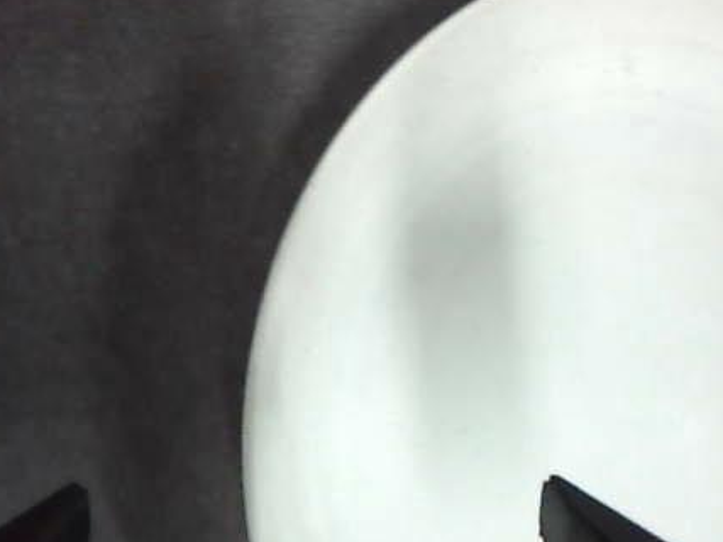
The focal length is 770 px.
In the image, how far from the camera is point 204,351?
162mm

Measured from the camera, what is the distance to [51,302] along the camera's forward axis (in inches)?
6.06

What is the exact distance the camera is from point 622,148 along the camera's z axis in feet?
0.625

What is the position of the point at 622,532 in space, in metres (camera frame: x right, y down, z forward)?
(0.034, 0.034, 0.100)

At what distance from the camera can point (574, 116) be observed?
18.6 centimetres

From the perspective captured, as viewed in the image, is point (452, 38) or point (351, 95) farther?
point (351, 95)

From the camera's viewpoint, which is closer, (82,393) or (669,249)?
(82,393)

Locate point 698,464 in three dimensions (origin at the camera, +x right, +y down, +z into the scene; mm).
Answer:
(82, 47, 190)

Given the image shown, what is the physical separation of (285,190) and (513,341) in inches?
2.48

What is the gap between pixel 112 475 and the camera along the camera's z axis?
154mm

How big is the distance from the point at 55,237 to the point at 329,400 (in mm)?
66

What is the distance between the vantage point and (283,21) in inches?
6.81

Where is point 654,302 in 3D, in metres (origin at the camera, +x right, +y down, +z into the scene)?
(0.070, 0.008, 0.190)

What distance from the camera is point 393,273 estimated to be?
170 millimetres

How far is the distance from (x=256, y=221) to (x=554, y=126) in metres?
0.073

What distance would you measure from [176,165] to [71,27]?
0.114 feet

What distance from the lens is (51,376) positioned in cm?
15.3

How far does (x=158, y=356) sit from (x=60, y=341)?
0.065 feet

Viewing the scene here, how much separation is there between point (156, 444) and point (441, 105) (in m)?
0.092

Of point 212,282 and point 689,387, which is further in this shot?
point 689,387

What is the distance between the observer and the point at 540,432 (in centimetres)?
18.0
